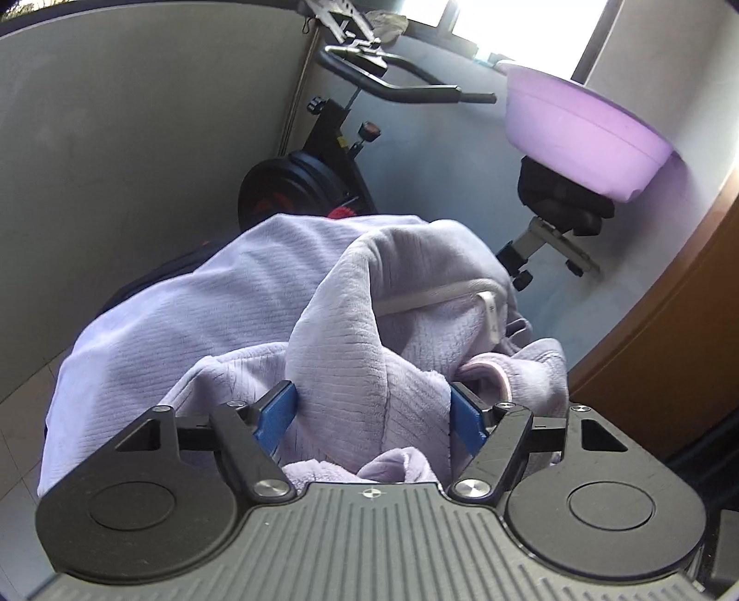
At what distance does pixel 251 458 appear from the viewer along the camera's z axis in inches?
2.82

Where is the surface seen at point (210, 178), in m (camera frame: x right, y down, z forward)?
(-0.542, -0.439, 1.014)

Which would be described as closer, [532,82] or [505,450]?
[505,450]

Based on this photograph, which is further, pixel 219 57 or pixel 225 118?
pixel 225 118

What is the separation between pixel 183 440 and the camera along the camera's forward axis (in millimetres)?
86

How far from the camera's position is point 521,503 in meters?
0.054

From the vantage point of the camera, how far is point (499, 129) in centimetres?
84.8

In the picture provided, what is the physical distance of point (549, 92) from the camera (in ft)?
1.467

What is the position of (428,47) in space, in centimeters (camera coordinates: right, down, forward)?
(16.9, -79.5, 82.5)

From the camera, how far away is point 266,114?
3.379 ft

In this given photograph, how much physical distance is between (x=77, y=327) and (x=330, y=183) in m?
0.930

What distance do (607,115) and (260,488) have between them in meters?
0.621

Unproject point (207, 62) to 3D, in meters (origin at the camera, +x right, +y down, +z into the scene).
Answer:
(-0.471, -0.700, 0.716)

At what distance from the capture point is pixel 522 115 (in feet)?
1.784

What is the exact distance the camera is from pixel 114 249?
0.828 metres

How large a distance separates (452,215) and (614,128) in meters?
0.668

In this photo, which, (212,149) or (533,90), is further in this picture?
(212,149)

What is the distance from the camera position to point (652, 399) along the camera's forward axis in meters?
0.424

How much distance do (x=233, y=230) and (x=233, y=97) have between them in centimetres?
53.6

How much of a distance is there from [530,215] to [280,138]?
0.916 m

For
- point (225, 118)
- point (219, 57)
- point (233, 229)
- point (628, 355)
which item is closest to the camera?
point (628, 355)

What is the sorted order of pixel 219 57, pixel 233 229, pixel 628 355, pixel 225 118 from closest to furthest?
pixel 628 355 < pixel 219 57 < pixel 225 118 < pixel 233 229

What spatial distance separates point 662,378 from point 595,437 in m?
0.515
